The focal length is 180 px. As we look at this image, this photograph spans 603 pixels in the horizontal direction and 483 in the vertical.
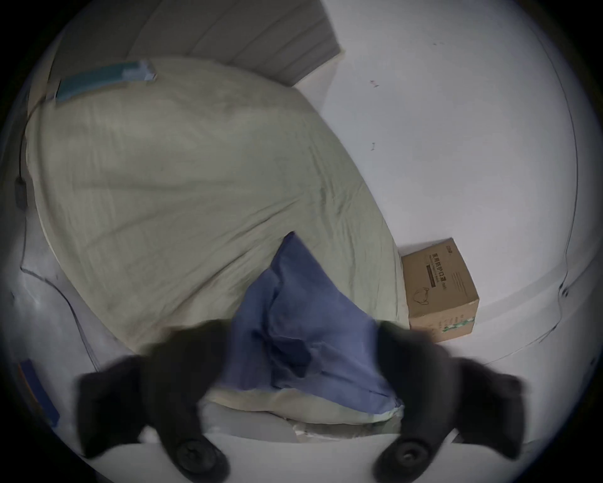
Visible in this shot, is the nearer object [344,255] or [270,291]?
[270,291]

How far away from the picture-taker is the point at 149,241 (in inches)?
4.12

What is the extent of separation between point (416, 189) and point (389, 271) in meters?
0.673

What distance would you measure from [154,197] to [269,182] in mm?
169

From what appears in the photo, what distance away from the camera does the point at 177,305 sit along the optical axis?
107 millimetres

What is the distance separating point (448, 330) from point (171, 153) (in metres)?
1.595

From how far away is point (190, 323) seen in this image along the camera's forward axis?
110 mm

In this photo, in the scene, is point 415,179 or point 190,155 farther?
point 415,179

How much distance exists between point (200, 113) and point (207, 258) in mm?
214

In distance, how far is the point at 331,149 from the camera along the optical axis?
672mm

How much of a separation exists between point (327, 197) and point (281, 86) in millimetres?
591

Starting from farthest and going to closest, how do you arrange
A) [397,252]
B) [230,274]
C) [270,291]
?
1. [397,252]
2. [270,291]
3. [230,274]

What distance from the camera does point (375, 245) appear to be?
2.167ft

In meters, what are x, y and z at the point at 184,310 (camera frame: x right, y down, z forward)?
(-0.089, 0.052, 0.110)

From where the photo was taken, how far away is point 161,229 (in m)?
0.116

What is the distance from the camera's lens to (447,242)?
1130 millimetres

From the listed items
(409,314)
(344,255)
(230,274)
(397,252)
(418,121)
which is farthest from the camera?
(397,252)

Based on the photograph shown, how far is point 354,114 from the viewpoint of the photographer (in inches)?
33.36

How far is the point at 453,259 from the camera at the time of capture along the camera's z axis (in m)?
0.992

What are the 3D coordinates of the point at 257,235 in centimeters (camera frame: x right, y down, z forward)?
(-5.2, -0.8, 20.3)

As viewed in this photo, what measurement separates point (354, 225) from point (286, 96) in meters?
0.560

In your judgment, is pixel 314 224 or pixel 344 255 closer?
pixel 314 224

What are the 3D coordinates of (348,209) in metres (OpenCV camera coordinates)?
(0.139, -0.099, 0.519)
